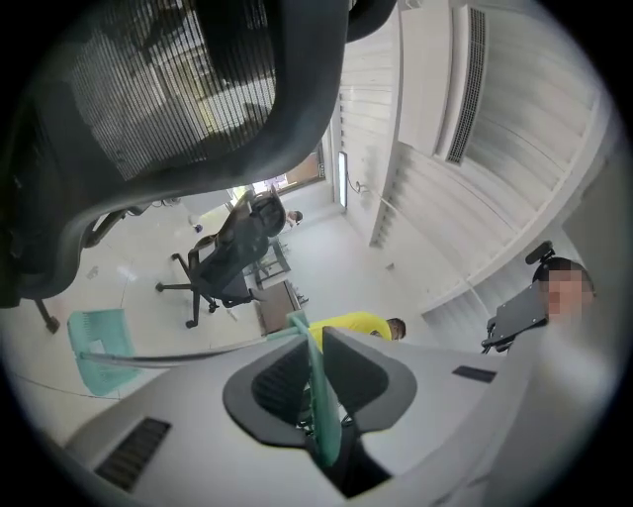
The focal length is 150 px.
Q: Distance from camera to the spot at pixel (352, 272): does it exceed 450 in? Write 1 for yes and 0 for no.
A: 0
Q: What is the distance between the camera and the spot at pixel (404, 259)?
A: Roughly 3.899 m
